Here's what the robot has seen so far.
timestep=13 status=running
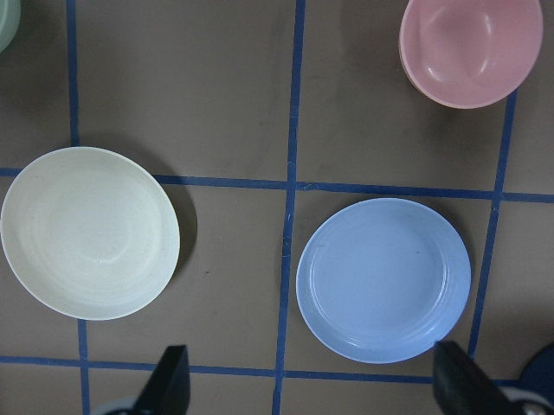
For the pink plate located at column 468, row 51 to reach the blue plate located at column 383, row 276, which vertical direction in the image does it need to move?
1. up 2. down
2
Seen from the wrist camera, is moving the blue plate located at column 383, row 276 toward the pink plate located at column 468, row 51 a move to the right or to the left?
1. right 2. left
1
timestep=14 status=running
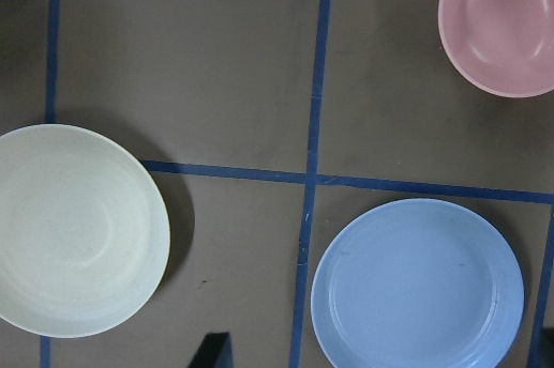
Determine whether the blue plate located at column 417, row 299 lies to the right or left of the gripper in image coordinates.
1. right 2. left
1
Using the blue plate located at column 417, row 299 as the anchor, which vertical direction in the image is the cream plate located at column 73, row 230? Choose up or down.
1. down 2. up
2
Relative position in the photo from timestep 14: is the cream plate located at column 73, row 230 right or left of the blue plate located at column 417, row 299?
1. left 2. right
1
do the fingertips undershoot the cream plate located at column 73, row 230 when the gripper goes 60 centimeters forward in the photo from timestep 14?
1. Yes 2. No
2
